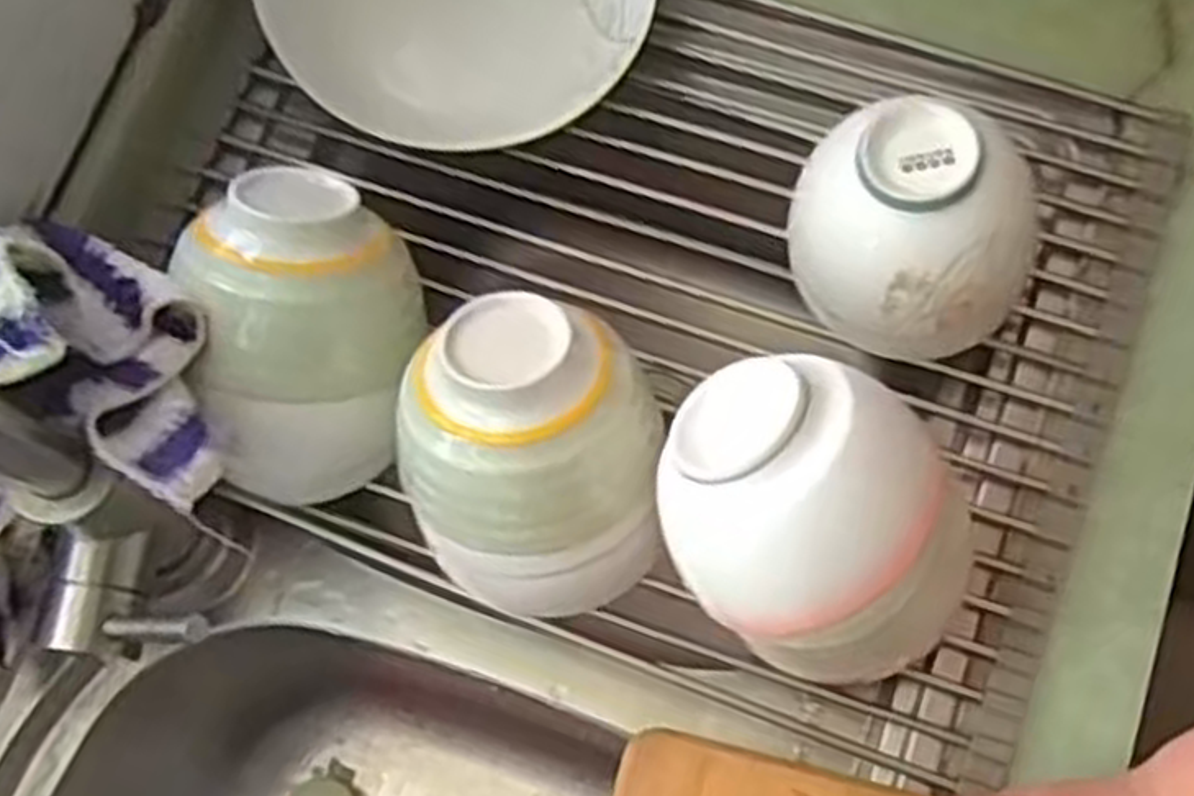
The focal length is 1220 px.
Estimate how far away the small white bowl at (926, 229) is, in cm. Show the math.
Edges: (911, 94), (911, 366)
Real size ~ 12.3 cm
Size in pixels = 366 - 94 = 272 px
Distance from the camera = focal length * real size / size in pixels = 1220 * 12.3 / 272 = 55.2 cm
